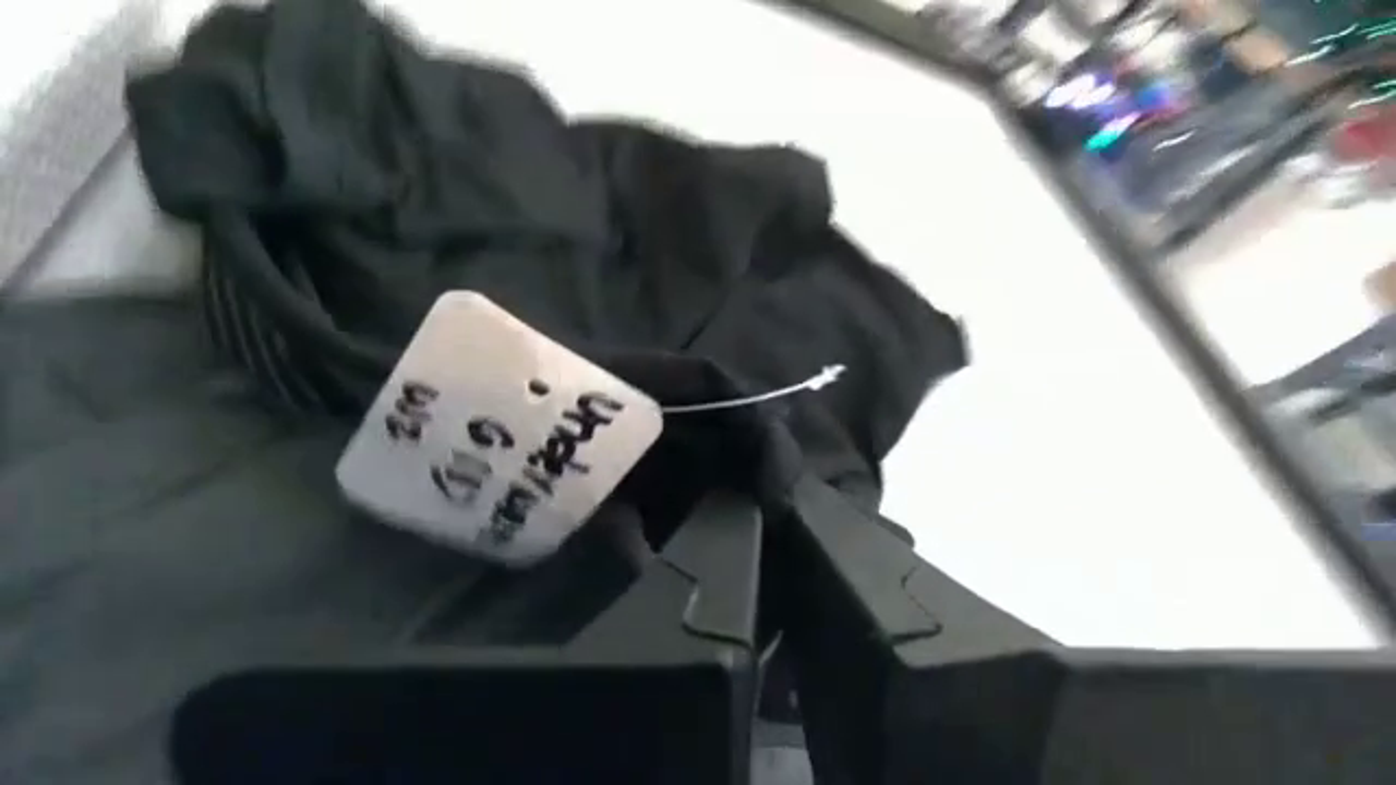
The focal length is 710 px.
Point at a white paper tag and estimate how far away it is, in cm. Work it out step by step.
Location: (500, 456)
Endpoints: (387, 381), (597, 507)
Size in pixels = sqrt((597 - 387)^2 + (507 - 381)^2) = 245 px
True size: about 4.0 cm
Depth = focal length * true size / size in pixels = 710 * 4.0 / 245 = 11.6 cm
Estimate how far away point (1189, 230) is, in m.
3.123
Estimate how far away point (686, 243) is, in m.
0.191
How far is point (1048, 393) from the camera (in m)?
0.300
